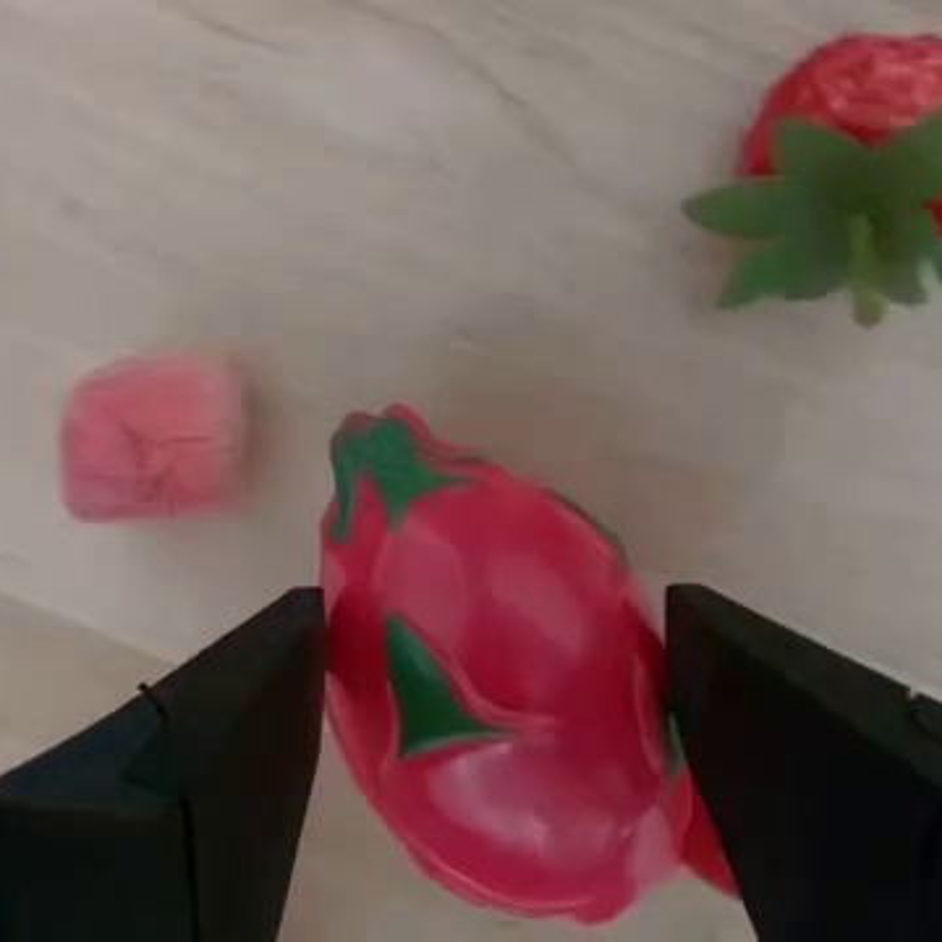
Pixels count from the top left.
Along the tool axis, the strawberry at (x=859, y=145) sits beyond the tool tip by 14 millimetres.
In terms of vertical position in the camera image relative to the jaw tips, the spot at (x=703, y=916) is further down.
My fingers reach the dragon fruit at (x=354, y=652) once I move 17 millimetres to the left, 0 millimetres down and 8 millimetres back.
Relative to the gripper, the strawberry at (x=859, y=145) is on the right.
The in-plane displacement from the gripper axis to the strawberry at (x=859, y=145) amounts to 44 millimetres to the right and 58 millimetres up.
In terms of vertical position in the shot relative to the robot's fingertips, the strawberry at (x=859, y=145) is further up.
